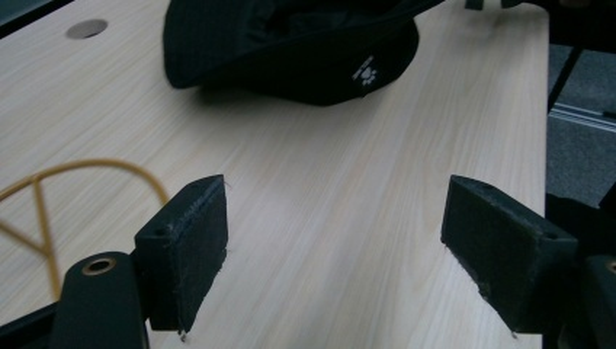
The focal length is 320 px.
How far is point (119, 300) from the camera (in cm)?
5.5
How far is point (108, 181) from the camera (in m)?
0.24
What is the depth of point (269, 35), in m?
0.34
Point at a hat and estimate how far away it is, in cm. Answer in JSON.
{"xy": [308, 51], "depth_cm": 24.8}
